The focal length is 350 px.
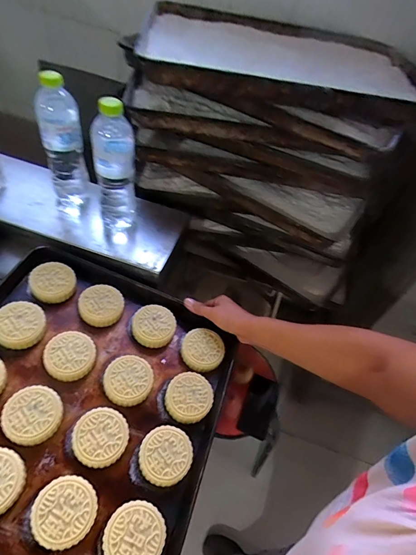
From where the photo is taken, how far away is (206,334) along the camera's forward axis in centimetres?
59.7

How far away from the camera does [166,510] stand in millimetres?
455

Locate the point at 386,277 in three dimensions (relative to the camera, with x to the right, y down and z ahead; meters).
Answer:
(0.470, 0.001, 0.923)

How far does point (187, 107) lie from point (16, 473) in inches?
26.60

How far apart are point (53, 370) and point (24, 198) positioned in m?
0.368

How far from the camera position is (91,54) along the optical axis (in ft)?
3.821

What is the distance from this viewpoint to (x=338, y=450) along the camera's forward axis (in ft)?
4.466

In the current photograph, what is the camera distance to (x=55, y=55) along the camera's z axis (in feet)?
3.836

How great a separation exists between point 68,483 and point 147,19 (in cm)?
80.2

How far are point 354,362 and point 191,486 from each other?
0.888 ft

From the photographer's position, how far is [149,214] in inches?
27.51

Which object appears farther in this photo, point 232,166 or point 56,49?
point 56,49

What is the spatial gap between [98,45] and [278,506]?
166.2cm

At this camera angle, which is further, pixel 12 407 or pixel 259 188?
pixel 259 188

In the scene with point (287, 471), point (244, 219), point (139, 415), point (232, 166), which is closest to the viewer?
point (139, 415)

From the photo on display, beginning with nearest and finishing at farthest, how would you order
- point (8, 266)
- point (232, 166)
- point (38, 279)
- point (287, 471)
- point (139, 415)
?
1. point (139, 415)
2. point (38, 279)
3. point (8, 266)
4. point (232, 166)
5. point (287, 471)

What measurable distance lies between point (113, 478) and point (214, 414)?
162 mm

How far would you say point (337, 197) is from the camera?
82.0 cm

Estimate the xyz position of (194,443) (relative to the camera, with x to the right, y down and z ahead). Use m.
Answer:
(-0.020, 0.237, 0.500)

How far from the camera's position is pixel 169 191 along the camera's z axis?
2.622 ft

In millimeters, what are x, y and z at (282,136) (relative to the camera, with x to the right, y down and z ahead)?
(147, -278, 688)

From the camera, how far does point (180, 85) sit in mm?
610

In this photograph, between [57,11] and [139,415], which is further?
[57,11]
